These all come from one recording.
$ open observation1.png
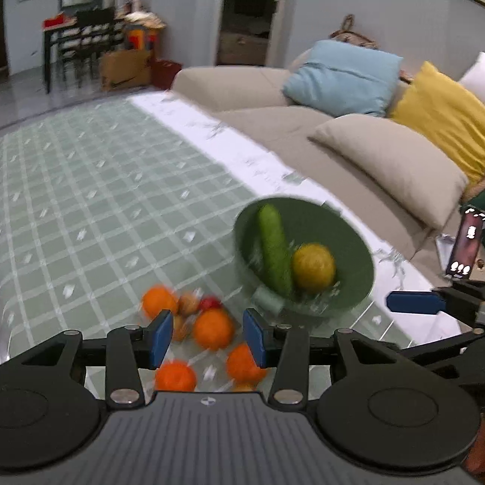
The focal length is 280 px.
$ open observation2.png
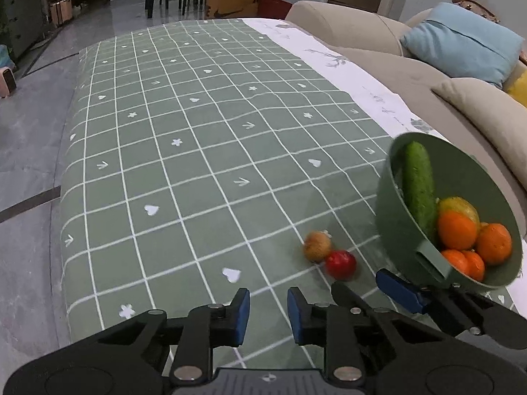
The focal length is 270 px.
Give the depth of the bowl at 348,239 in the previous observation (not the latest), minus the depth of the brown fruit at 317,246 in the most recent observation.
5.2 in.
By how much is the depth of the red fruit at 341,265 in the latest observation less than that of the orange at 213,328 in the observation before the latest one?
2.5 in.
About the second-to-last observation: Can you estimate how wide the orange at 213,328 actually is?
Approx. 1.9 in.
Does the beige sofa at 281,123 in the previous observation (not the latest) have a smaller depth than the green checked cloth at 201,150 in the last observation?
Nope.
